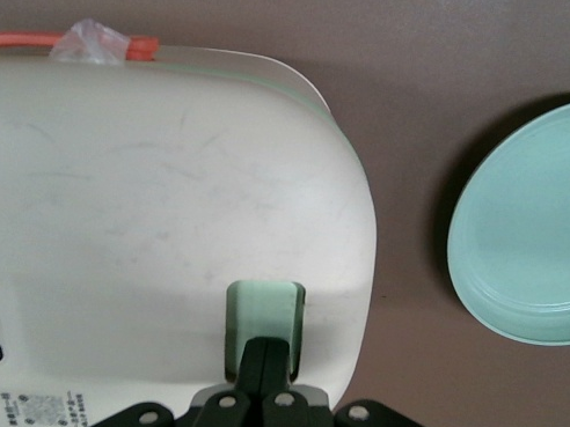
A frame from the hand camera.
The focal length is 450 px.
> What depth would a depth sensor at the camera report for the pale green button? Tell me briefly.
In camera coordinates, the pale green button has a depth of 14.9 centimeters.
